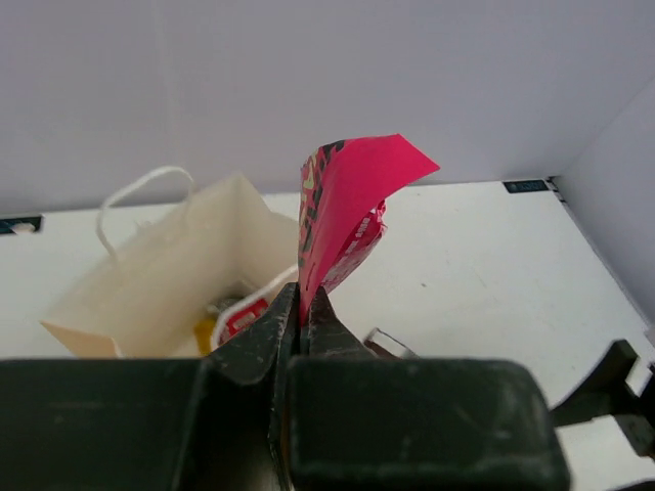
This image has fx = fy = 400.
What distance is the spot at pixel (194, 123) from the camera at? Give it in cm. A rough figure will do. 58 cm
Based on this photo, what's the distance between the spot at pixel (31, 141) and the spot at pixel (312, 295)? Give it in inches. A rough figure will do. 23 in
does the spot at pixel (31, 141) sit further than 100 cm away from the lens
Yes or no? no
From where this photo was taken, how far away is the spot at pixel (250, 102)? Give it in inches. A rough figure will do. 22 in
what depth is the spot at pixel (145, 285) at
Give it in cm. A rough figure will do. 39 cm
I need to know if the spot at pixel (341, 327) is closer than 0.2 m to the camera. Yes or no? yes
